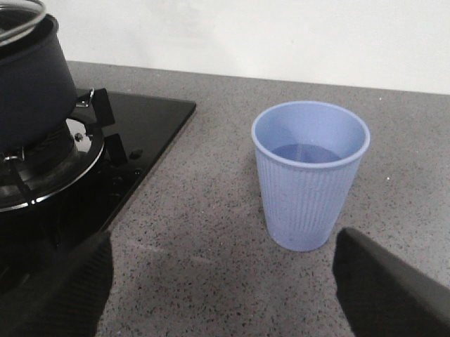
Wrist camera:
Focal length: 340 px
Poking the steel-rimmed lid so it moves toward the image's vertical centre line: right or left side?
left

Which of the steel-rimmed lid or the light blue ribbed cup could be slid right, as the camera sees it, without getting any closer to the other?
the light blue ribbed cup

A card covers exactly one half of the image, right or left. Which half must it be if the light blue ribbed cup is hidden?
right

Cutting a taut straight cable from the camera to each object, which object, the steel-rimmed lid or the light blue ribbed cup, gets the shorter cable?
the light blue ribbed cup

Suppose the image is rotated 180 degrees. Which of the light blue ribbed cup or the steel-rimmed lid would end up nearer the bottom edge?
the steel-rimmed lid

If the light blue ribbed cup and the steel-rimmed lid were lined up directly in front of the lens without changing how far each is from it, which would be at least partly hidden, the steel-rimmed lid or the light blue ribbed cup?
the steel-rimmed lid

